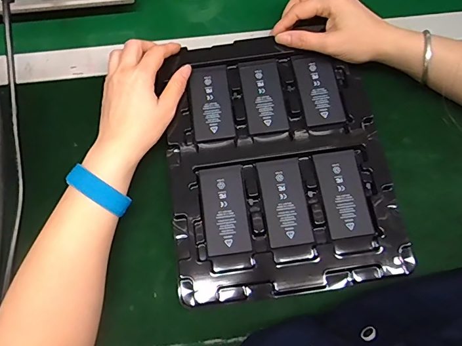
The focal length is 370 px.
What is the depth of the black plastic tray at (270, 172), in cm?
38.8
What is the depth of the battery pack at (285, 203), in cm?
37.0
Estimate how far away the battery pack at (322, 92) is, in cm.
40.8
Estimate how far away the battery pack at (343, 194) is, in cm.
37.2
